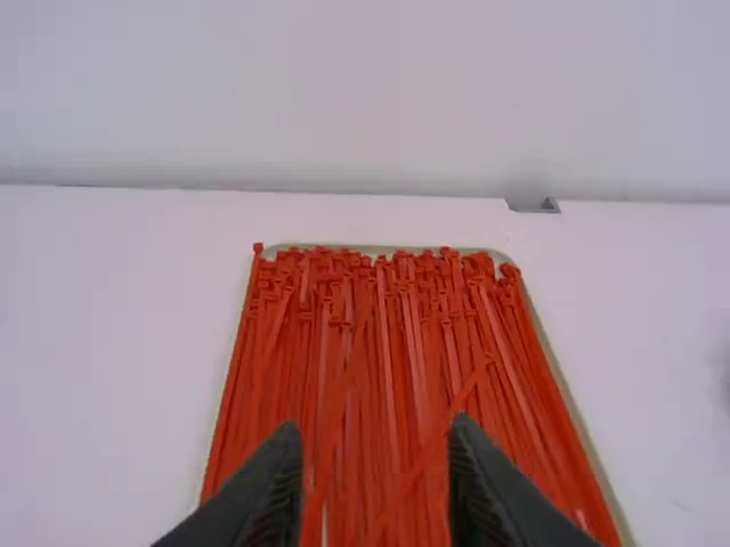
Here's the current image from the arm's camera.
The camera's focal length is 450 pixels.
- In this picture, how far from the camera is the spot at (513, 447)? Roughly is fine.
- 31 cm
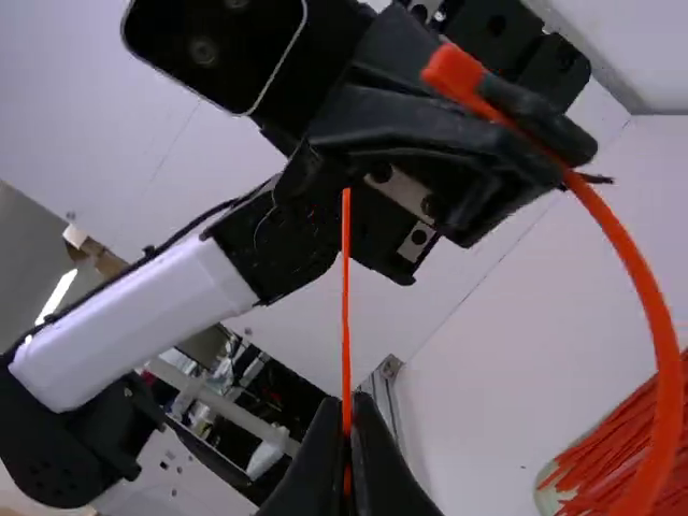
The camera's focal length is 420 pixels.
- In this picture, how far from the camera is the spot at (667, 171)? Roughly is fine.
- 58 cm
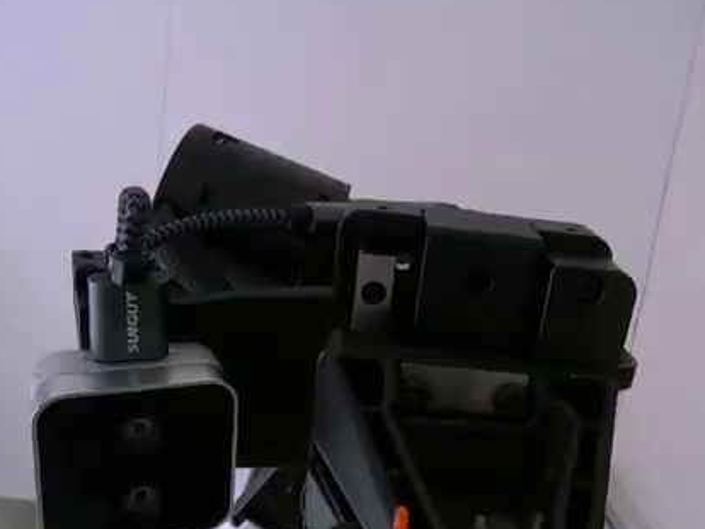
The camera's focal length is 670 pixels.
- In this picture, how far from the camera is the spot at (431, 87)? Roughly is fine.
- 79 cm
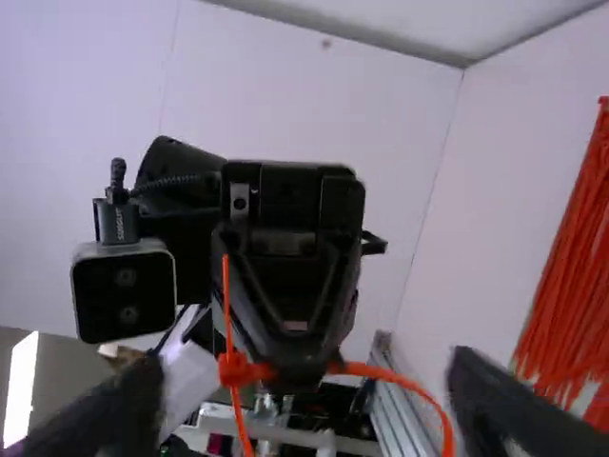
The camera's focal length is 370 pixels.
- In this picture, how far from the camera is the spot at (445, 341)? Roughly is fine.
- 66 cm
